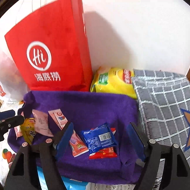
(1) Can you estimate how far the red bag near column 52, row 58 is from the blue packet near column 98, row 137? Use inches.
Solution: 7.7 inches
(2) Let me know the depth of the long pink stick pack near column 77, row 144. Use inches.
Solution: 6.6 inches
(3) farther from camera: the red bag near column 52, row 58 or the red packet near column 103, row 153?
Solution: The red bag
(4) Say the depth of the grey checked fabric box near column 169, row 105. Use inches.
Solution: 7.5 inches
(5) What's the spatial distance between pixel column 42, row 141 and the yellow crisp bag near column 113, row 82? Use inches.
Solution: 10.1 inches
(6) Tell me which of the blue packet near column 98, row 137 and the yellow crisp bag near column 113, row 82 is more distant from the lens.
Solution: The yellow crisp bag
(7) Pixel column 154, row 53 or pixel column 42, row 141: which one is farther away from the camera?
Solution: Pixel column 154, row 53
